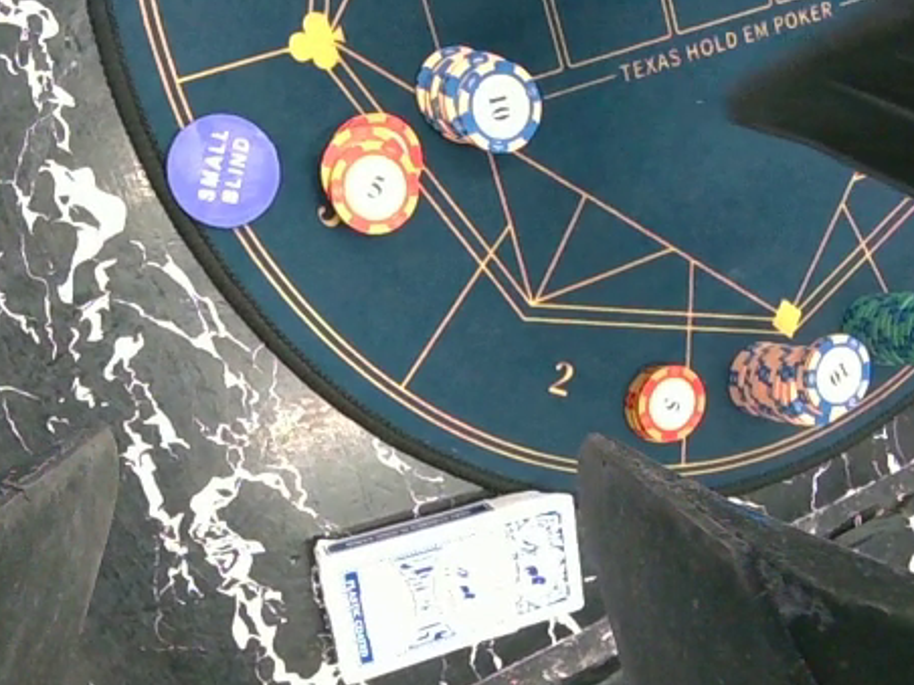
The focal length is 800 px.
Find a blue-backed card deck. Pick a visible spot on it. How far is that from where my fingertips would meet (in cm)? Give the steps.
Where the fingertips would meet: pixel (345, 452), depth ≈ 14.9 cm
Blue-backed card deck: pixel (417, 591), depth ≈ 37.6 cm
Forward = object depth - fingertip depth = 37.6 - 14.9 = 22.7 cm
Right of the fingertips ≈ 3.1 cm
Down from the fingertips ≈ 9.4 cm
Total distance = √(forward² + right² + down²) = √(22.7² + 3.1² + 9.4²) = 24.8 cm
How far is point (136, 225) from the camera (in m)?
0.340
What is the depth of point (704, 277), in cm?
41.5
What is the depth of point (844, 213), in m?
0.434
